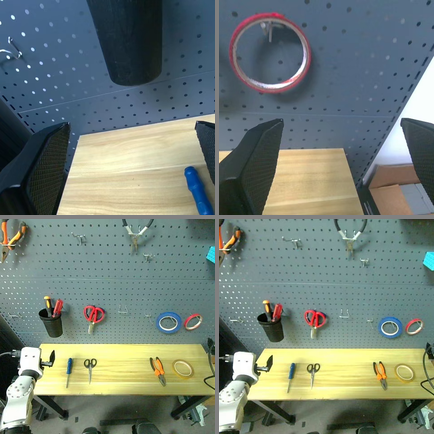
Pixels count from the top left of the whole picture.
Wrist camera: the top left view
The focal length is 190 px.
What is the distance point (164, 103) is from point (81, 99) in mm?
156

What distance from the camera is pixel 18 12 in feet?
0.885

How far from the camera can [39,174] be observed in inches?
2.61

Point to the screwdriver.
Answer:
(199,194)

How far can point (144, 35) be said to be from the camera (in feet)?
0.588

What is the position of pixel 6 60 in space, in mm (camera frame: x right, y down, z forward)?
(-171, -81, 327)

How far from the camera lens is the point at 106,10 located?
0.166 m

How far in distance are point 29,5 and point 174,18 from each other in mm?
198

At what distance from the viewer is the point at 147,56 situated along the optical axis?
19.3cm

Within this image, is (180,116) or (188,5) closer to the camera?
(188,5)

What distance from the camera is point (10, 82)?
1.183ft

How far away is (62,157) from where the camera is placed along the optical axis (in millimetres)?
91

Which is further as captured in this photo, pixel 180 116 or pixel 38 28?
pixel 180 116

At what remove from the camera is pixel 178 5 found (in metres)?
0.230

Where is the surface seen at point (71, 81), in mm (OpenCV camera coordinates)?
(-64, -46, 338)

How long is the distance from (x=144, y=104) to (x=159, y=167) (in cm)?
11.5

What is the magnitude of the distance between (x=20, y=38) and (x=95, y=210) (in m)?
0.291

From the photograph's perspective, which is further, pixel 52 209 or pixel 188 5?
pixel 188 5
